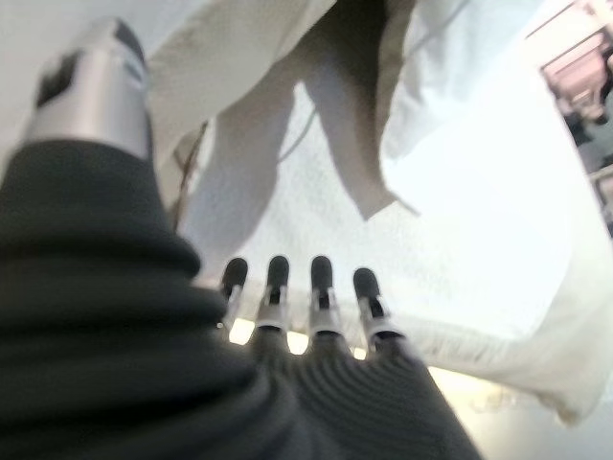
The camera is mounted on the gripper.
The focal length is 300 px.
am i right that the surface at column 351, row 301 is further from camera than the surface at column 244, row 228
Yes

Estimate how far from the lens the surface at column 268, row 226 is. In centimeters, please. Just the number.
33.3

From this vantage point, how far off is the surface at column 334, row 181? In centimeters, please. Just the number.
37.2

Find the depth of the surface at column 269, row 159. In centimeters, please. Just the number.
33.7

Quick one: depth of the surface at column 280, row 241? In centimeters, please. Just the number.
33.9

Quick one: depth of the surface at column 256, row 185? In centimeters, please. Just the number.
32.7

how far apart the surface at column 244, row 228 and the surface at column 268, row 226
In centimeters, please. Just the number.
2.8

